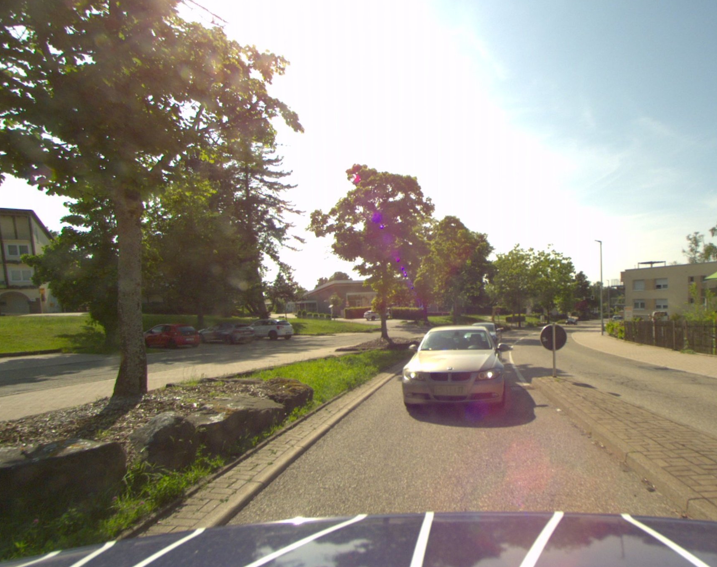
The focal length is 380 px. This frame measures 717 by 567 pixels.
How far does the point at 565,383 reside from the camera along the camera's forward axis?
7.66 m

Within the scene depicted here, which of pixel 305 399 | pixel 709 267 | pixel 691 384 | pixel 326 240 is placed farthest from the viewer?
pixel 709 267

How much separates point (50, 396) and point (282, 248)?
113ft

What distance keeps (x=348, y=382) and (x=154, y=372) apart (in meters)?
9.72

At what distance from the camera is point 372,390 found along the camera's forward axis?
8799mm

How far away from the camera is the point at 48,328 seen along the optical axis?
27.2 metres

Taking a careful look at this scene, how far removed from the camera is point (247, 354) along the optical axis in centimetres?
2120

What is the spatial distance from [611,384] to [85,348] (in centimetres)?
2643

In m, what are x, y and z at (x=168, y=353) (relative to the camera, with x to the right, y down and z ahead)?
(-10.02, 3.96, 23.13)

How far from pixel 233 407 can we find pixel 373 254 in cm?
1188

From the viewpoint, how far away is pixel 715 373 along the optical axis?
8.40 metres

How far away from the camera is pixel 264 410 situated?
5.98 m

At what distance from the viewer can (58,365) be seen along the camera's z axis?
61.6 ft

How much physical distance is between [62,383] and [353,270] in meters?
11.6

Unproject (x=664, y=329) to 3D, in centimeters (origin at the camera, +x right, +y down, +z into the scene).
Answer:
(1339, 190, 1435)

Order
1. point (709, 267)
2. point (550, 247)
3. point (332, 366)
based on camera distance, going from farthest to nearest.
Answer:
point (550, 247), point (709, 267), point (332, 366)

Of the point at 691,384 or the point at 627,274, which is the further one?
the point at 627,274

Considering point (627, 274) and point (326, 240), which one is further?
point (627, 274)

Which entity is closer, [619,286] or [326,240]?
[326,240]

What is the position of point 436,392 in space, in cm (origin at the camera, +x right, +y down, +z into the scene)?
(141, 191, 641)

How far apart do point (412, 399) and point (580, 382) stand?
5.28m

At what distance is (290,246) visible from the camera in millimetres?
44910

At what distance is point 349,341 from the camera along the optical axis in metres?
28.7
